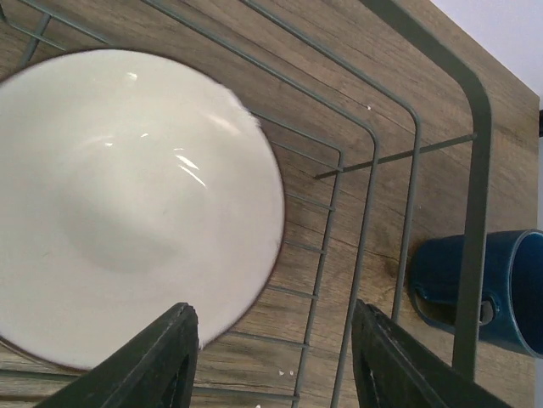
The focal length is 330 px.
Q1. What's the distance to point (x=419, y=206) from the camera position?
A) 31.1 centimetres
B) 15.8 centimetres
A1. A) 31.1 centimetres

Q2. distance from camera to point (x=115, y=84)?
A) 28.4 centimetres
B) 12.9 centimetres
A2. B) 12.9 centimetres

Q3. Verify: point (x=431, y=91) has smaller depth from the camera than point (x=33, y=118).
A) No
B) Yes
A3. A) No

Q4. Point (x=115, y=84) to point (x=416, y=278), how far?
A) 26.4 centimetres
B) 53.4 centimetres
A4. A) 26.4 centimetres

Q5. i need the depth for point (x=299, y=182)
A) 11.5 centimetres
B) 53.8 centimetres
C) 24.8 centimetres
A5. C) 24.8 centimetres

